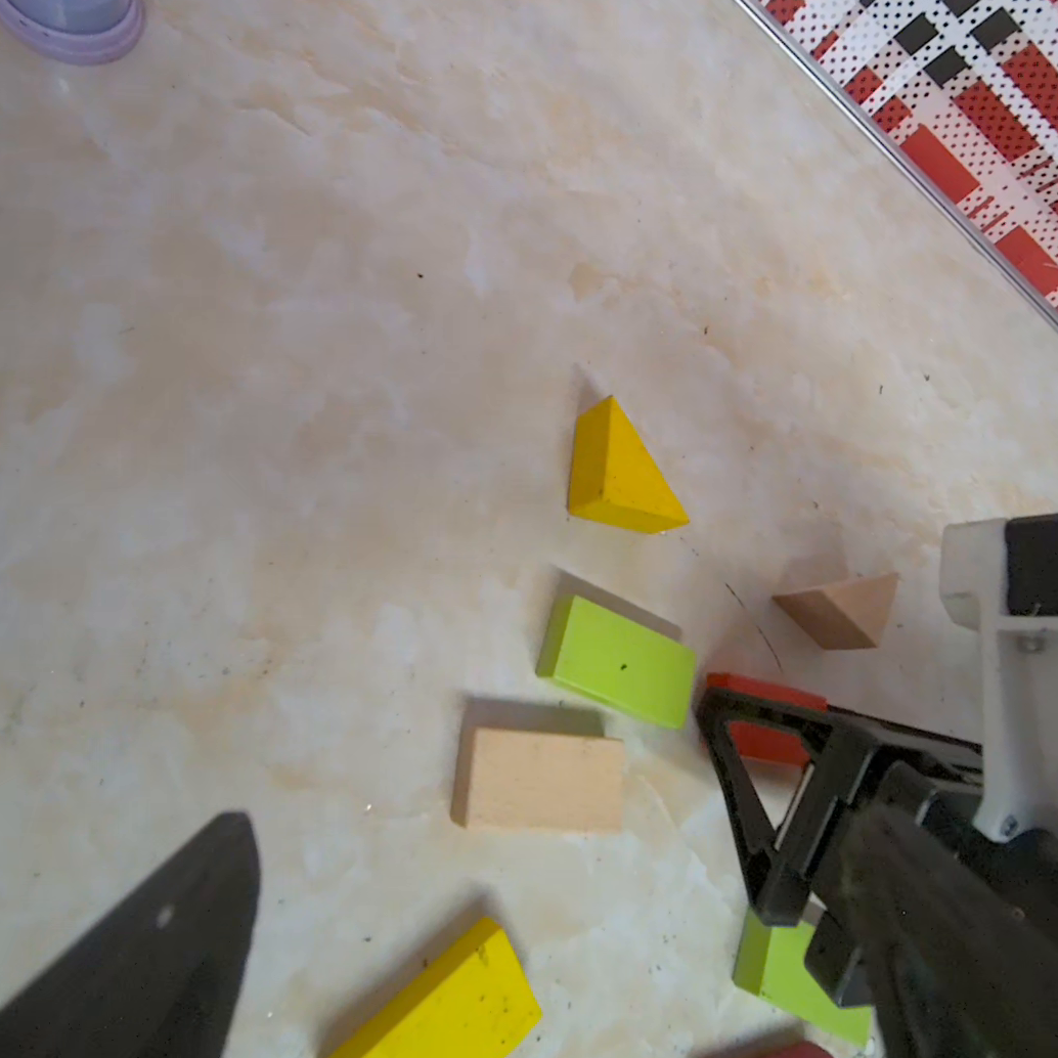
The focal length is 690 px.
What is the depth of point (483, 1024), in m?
0.209
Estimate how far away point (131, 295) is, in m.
0.224
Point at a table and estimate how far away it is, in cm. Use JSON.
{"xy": [200, 492], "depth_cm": 22.1}
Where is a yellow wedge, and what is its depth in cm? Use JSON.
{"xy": [620, 476], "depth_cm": 26.3}
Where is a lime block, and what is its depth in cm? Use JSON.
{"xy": [616, 659], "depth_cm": 26.0}
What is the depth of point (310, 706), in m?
0.221
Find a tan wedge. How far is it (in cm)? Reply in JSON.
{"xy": [840, 609], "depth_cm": 30.2}
